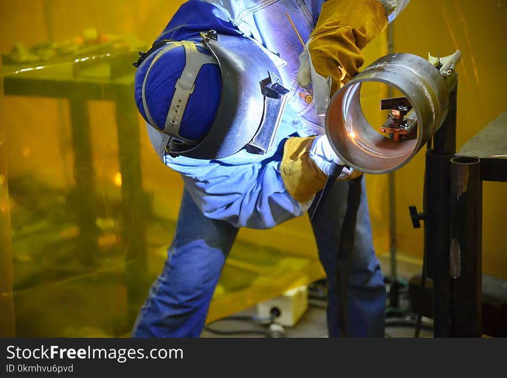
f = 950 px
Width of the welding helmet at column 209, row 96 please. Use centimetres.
27 cm
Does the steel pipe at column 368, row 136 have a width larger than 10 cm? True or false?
true
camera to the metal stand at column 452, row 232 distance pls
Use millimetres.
2120 mm
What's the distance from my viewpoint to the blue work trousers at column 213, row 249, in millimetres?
2529 mm
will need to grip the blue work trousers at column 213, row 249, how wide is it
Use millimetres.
385 mm
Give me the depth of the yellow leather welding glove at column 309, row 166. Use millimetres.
2224 mm
